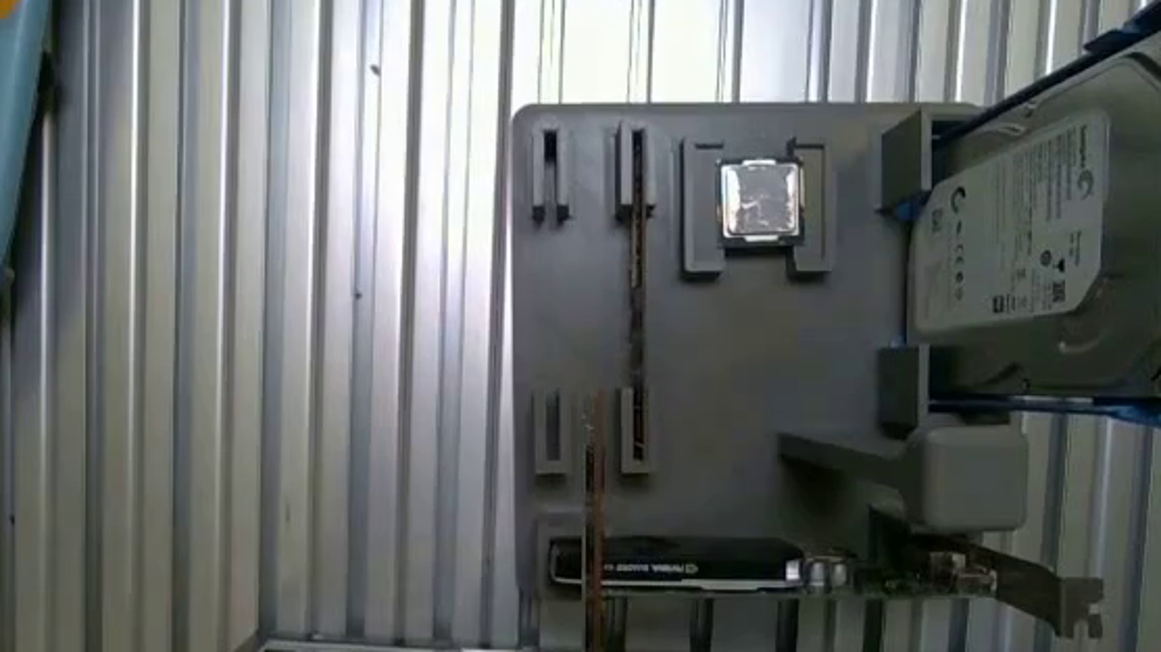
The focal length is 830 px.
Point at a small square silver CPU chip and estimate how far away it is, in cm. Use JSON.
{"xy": [759, 201], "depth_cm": 33.9}
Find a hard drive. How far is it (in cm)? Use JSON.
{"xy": [1045, 240], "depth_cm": 25.9}
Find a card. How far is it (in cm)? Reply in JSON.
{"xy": [699, 565], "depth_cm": 29.1}
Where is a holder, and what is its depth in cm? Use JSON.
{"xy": [699, 342], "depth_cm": 35.4}
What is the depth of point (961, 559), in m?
0.30
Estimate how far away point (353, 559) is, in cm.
36.6
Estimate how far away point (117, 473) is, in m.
0.36
